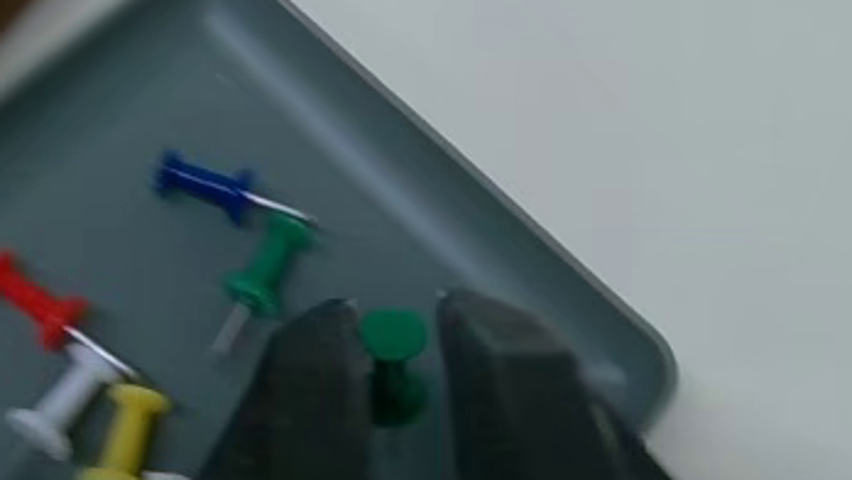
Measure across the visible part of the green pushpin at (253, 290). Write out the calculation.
Physical size: about 2.2 cm
Edge pixels: (224, 354), (288, 217)
Size in the image = sqrt((288 - 224)^2 + (354 - 217)^2) = 151 px
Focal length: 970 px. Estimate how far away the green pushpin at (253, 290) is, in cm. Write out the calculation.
Distance from the camera = focal length * physical size / size in the image = 970 * 2.2 / 151 = 14.1 cm
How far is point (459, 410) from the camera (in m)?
0.083
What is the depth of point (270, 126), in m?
0.140
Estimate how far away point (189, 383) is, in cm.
12.6
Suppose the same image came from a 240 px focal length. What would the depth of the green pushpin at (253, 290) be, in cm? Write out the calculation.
Distance from the camera = focal length * physical size / size in the image = 240 * 2.2 / 151 = 3.5 cm
